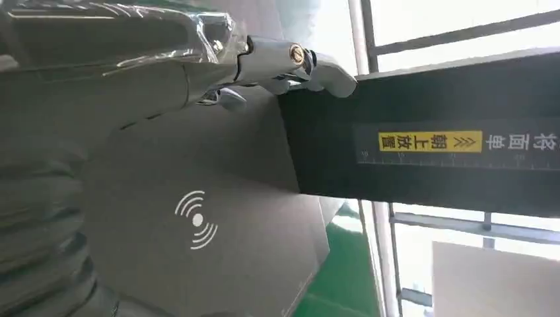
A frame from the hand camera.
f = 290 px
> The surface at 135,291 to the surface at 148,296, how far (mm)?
around 10 millimeters
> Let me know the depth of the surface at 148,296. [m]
around 0.180 meters
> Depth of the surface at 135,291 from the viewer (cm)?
around 17.3 centimeters
